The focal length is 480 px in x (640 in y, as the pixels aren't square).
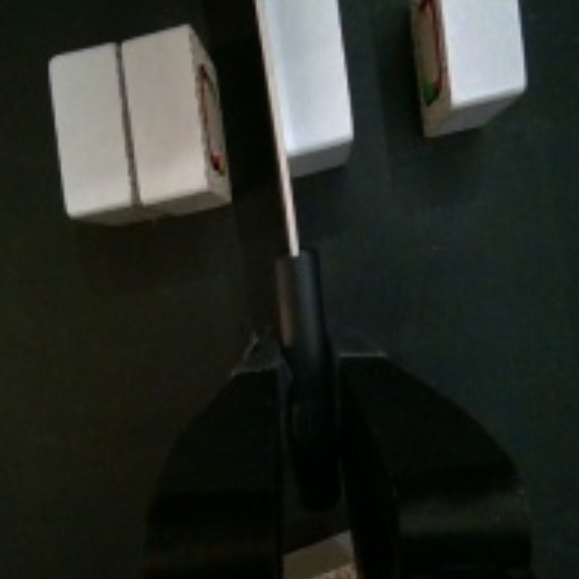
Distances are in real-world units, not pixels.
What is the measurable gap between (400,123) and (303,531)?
124 millimetres

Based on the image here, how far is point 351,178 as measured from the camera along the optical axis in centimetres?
18.3

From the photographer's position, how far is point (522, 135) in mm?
180

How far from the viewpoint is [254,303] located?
0.186 m

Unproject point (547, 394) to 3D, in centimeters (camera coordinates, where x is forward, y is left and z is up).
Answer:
(18.1, -9.8, -3.0)

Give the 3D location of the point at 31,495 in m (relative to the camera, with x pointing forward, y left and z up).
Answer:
(0.192, 0.105, -0.063)

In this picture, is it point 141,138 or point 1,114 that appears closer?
point 141,138

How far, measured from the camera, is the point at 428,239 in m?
0.182

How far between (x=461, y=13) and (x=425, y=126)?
3.9cm

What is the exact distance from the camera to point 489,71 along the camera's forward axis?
5.60 inches

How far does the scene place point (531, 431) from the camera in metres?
0.181

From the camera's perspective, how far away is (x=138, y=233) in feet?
0.616

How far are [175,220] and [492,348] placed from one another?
0.127 meters

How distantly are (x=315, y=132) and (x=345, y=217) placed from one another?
45mm

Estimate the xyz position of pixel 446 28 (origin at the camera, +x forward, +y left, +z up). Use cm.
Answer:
(14.3, -4.7, 5.8)

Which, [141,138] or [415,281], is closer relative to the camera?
[141,138]

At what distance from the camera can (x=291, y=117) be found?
14.3cm

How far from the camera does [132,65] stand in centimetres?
14.4

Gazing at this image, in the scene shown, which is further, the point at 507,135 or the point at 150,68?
the point at 507,135

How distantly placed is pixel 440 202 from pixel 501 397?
60 mm

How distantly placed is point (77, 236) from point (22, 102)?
46mm
